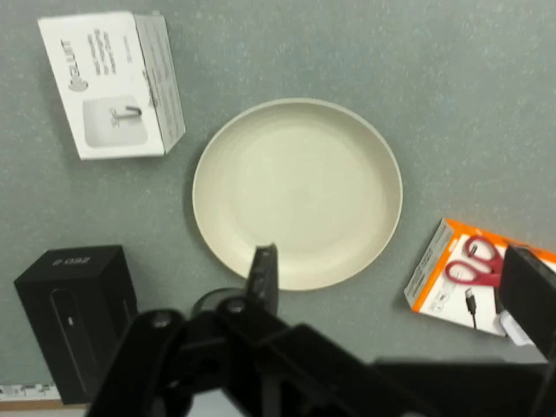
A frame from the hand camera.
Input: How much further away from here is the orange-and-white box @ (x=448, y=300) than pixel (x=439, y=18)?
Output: The camera's distance to the orange-and-white box @ (x=448, y=300) is greater than its distance to pixel (x=439, y=18) by 9.7 centimeters.
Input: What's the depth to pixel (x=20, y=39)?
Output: Pixel (x=20, y=39) sits 48.0 centimeters from the camera.
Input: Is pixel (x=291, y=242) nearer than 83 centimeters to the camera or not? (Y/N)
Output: Y
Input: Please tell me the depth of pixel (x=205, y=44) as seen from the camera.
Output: Along the camera's viewing axis, pixel (x=205, y=44) is 47.4 centimeters out.
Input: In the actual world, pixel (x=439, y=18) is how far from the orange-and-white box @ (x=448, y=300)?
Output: Straight-line distance, pixel (x=439, y=18) to the orange-and-white box @ (x=448, y=300): 34.7 centimeters.
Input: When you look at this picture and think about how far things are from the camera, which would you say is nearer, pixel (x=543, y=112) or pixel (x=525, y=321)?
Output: Of pixel (x=525, y=321) and pixel (x=543, y=112), the one nearer the lens is pixel (x=525, y=321).
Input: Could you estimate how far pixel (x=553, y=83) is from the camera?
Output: The estimated depth of pixel (x=553, y=83) from the camera is 47.3 centimeters.
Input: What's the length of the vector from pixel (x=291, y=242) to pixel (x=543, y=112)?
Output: Pixel (x=291, y=242) and pixel (x=543, y=112) are 34.7 centimeters apart.
